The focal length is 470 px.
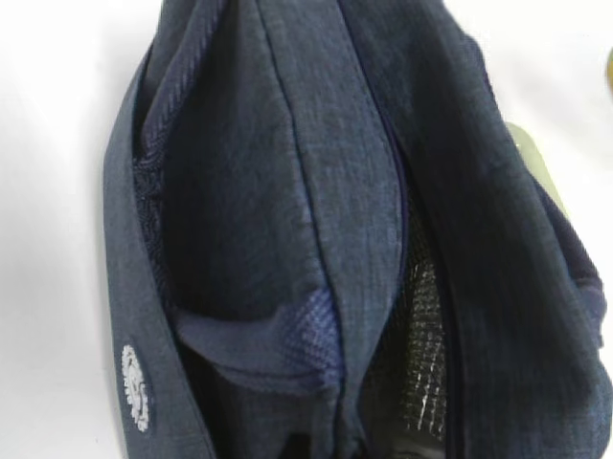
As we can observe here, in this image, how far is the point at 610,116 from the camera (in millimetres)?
483

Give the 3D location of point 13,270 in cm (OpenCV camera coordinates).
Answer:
(-17.8, 3.4, 28.9)

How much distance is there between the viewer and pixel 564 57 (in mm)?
487

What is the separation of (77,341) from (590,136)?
0.480 m

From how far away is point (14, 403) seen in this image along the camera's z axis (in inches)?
10.60

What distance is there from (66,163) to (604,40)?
1.790 ft

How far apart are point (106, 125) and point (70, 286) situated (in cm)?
11.2

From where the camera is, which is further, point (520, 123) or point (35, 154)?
point (520, 123)

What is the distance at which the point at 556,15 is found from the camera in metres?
0.501

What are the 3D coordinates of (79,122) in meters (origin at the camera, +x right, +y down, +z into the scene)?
(-0.156, -0.063, 0.326)

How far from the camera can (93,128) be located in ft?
1.073

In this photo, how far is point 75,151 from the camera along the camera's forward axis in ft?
1.048

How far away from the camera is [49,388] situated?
0.905 feet

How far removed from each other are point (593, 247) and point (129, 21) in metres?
0.435

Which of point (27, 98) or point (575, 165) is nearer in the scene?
point (27, 98)

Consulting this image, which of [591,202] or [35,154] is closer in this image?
[35,154]

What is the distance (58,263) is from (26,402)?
0.081 metres

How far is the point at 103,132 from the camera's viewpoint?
1.077ft

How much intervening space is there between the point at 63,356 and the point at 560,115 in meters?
0.466

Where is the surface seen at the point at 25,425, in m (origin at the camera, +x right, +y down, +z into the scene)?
(-0.159, 0.119, 0.268)

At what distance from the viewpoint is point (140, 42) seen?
1.169ft
